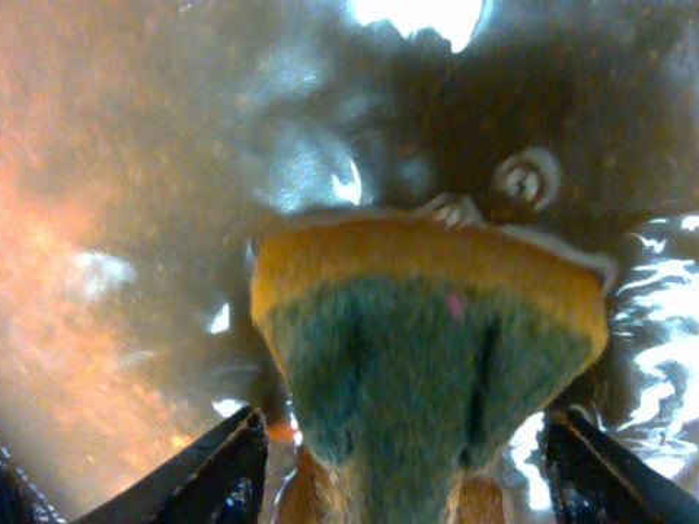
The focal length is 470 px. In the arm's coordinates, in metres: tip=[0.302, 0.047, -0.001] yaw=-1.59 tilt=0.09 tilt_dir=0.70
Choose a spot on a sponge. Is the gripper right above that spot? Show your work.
Sponge: at (433, 335)
Spot straight below the gripper: (404, 433)
Error right in the picture ≈ 0.005 m
Error up in the picture ≈ 0.029 m
Picture right, in the arm's axes = (cos(yaw), sin(yaw)) = (cos(-1.59), sin(-1.59)) = (-0.019, -1.000)
Picture up, in the arm's axes = (-sin(yaw), cos(yaw)) = (1.000, -0.019)
Move = error right · picture right + error up · picture up = 0.005 · (-0.019, -1.000) + 0.029 · (1.000, -0.019) = (0.029, -0.006) m
Goal = tip + move = (0.302, 0.047) + (0.029, -0.006) = (0.331, 0.041) m
Length of the move = √(0.029² + (-0.006)²) = 0.030 m
Lined up (within 0.02 m)? 0.030 ≥ 0.02, so no
